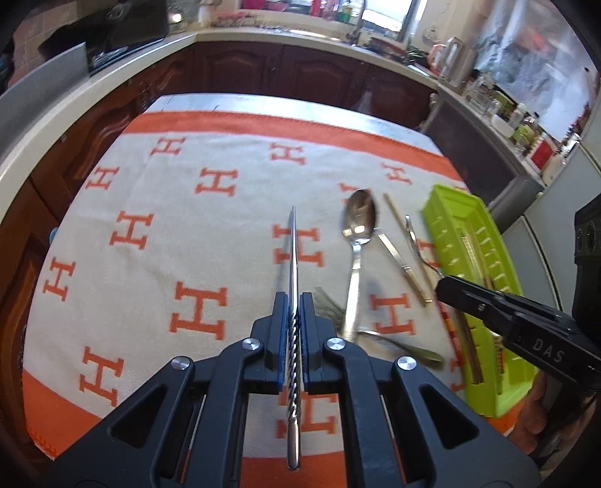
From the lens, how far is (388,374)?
0.065 metres

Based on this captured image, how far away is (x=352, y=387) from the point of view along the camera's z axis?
0.057m

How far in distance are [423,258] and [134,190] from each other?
35.6cm

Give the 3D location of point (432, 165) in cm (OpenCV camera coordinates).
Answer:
(27.5, -14.0, 38.8)

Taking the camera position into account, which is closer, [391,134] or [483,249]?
[483,249]

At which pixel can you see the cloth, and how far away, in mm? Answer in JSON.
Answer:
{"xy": [158, 233], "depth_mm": 201}

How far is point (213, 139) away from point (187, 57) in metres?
0.667

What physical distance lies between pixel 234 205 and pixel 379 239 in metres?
0.163

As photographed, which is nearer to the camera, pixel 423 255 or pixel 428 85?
pixel 423 255

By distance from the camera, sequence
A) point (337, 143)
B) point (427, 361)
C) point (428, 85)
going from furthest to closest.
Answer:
point (428, 85), point (337, 143), point (427, 361)

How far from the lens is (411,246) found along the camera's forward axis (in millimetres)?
252

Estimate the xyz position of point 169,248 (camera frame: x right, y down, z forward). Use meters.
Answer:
(-0.118, 0.012, 0.195)

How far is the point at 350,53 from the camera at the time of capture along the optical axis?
692 mm

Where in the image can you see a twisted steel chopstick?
[293,263]

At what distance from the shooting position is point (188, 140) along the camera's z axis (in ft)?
0.957

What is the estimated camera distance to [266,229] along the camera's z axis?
227 millimetres

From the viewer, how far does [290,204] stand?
25.3 centimetres

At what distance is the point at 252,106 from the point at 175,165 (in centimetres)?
21.7

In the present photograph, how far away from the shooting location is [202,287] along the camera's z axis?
18.1 cm
